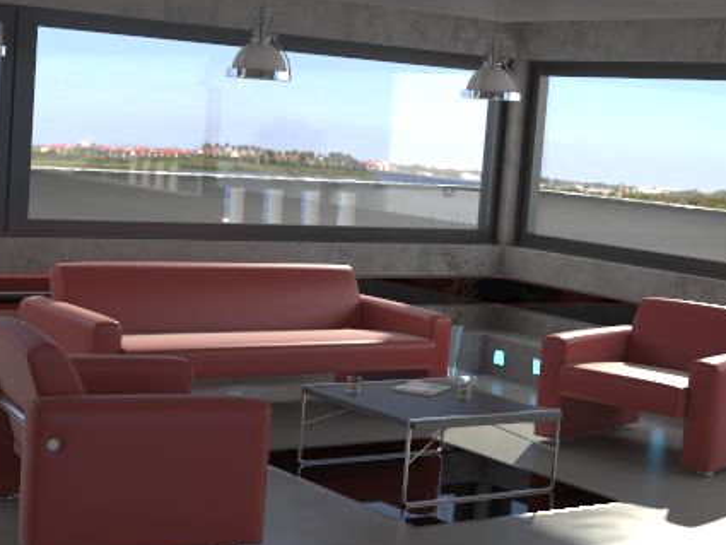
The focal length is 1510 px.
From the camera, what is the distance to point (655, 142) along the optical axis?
1123 centimetres

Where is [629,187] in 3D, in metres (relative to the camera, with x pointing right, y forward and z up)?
(1.99, 11.43, 0.64)

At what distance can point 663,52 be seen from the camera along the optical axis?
1092 centimetres

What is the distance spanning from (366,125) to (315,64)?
26.1 inches

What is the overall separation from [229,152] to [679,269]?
332 centimetres

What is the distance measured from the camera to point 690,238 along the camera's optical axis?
11.0m

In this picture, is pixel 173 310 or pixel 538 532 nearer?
pixel 538 532

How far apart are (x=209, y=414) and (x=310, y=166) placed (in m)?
5.16

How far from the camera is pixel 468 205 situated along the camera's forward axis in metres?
12.2

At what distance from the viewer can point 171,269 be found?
960 centimetres

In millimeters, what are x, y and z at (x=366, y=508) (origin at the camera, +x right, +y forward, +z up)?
(15, 7399, -1151)

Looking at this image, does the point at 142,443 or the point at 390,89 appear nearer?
the point at 142,443

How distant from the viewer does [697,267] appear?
1083 centimetres

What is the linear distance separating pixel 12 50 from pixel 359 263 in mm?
3150

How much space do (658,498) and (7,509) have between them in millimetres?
3436

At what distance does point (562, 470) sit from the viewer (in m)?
8.60

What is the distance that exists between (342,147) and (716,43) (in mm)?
2795

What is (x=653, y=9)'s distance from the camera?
889 centimetres

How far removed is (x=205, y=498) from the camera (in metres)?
6.31

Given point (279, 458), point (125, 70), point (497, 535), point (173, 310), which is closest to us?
point (497, 535)

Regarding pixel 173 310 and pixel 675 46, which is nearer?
pixel 173 310

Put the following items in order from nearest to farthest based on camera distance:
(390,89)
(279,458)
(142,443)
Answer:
(142,443) → (279,458) → (390,89)

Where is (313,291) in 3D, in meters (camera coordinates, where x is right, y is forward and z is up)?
(-0.34, 10.17, -0.13)
